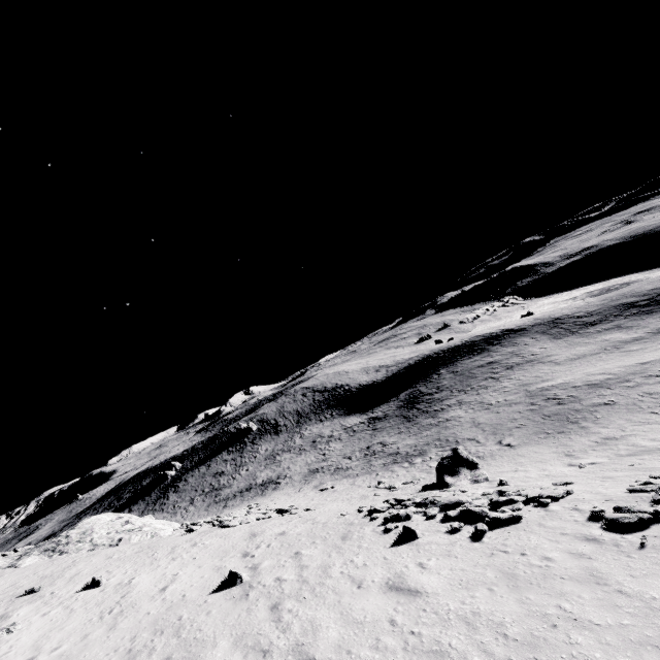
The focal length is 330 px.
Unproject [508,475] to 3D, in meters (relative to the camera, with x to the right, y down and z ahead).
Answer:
(11.61, 9.47, 21.41)

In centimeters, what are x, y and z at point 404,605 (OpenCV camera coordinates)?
(194, 716, 856)

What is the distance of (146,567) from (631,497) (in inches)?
825

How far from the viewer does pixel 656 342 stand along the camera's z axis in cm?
3762

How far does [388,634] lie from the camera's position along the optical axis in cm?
771

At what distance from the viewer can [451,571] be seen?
9680 mm

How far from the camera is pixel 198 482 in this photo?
247 feet

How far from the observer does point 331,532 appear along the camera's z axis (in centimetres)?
1563

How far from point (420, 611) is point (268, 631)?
4077mm

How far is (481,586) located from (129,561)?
18.1 meters

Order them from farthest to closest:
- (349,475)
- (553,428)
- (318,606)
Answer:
(349,475) → (553,428) → (318,606)

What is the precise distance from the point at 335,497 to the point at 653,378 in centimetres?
2830

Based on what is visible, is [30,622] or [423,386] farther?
[423,386]

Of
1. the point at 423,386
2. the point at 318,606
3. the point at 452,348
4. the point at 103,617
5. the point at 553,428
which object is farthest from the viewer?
the point at 452,348

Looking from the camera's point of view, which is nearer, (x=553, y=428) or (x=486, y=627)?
(x=486, y=627)

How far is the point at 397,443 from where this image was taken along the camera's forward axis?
44.2 metres

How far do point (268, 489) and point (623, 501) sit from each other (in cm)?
5023

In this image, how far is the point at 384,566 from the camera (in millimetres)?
10961

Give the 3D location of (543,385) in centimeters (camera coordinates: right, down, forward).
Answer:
(2419, 624, 3731)

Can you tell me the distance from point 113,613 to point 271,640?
7.57m

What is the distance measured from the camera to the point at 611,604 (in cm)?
693

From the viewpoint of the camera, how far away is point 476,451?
28984 mm

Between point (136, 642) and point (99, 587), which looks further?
point (99, 587)
